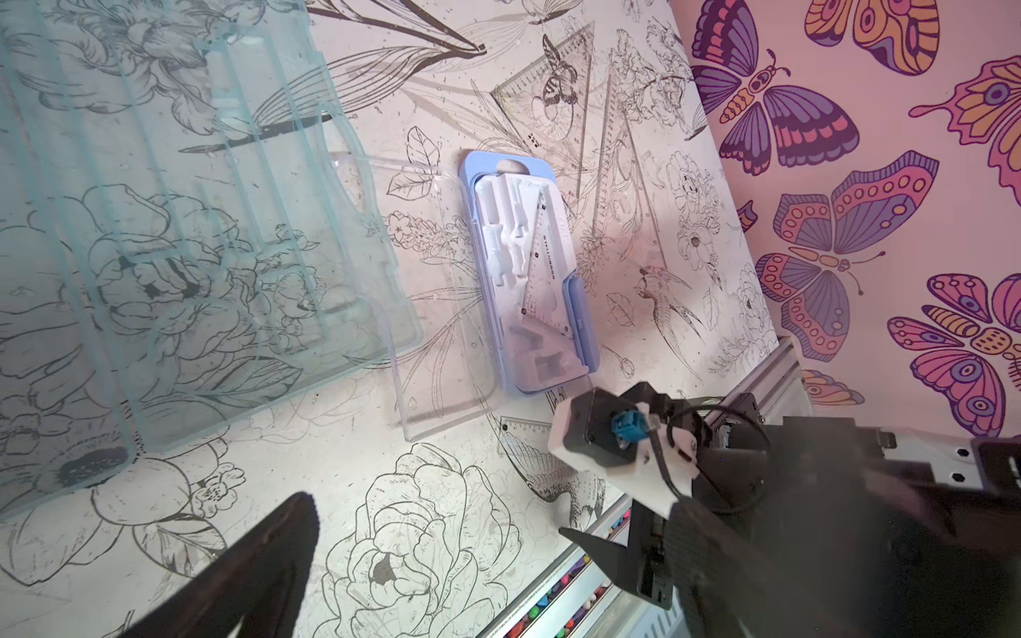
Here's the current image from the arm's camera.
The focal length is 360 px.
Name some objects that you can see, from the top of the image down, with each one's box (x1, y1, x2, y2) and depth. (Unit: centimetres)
- clear teal plastic tray: [0, 0, 421, 516]; 19.6 cm
- clear triangle ruler: [491, 23, 593, 203]; 38.1 cm
- clear triangle ruler: [591, 67, 666, 270]; 41.8 cm
- blue plastic case: [460, 151, 600, 395]; 31.9 cm
- clear plastic lid: [334, 155, 503, 441]; 26.5 cm

